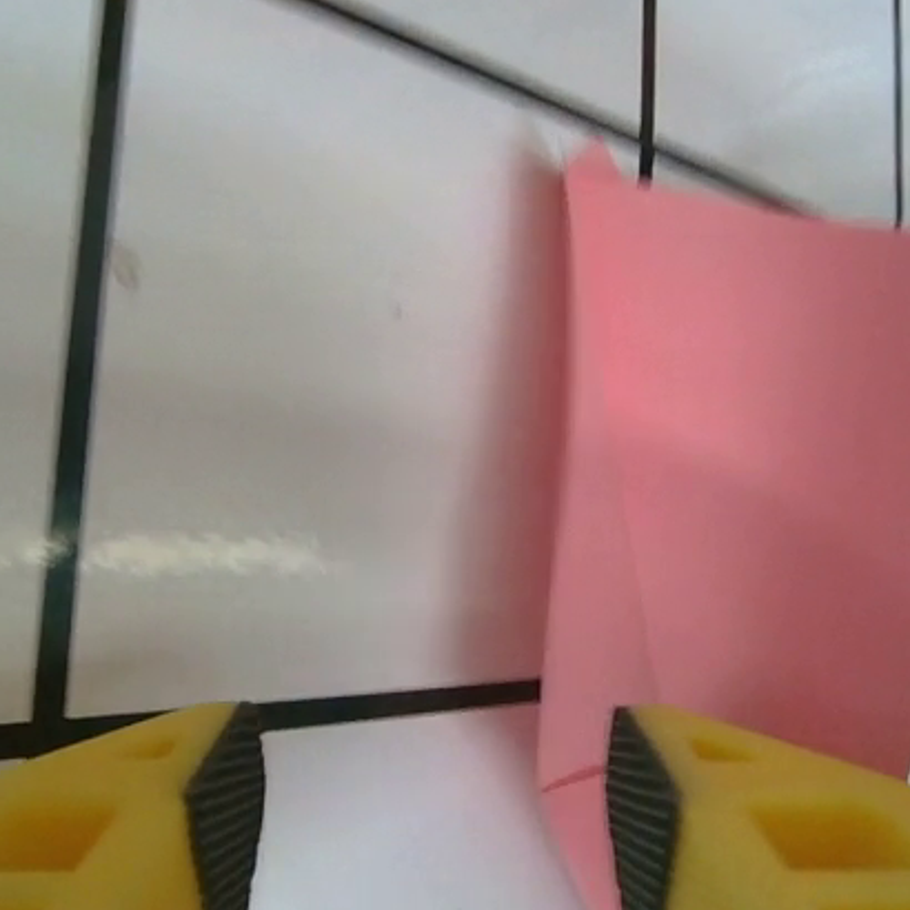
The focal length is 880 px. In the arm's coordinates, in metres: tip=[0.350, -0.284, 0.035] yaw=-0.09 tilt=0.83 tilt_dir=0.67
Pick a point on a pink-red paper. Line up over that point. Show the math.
Pink-red paper: pixel (764, 476)
Where the gripper would land: (291, 692)
Offset right in the picture: about 0.099 m
Offset up in the picture: about 0.029 m
Picture right, in the arm's axes = (cos(yaw), sin(yaw)) = (cos(-0.09), sin(-0.09)) = (0.996, -0.090)
Picture up, in the arm's axes = (-sin(yaw), cos(yaw)) = (0.090, 0.996)
Move = offset right * picture right + offset up * picture up = 0.099 * (0.996, -0.090) + 0.029 * (0.090, 0.996) = (0.101, 0.020) m
New position = tip + move = (0.350, -0.284) + (0.101, 0.020) = (0.451, -0.264) m
Length of the move = sqrt(0.101^2 + 0.020^2) = 0.103 m
Lined up to begin with (within 0.02 m)? 0.103 >= 0.02, so no
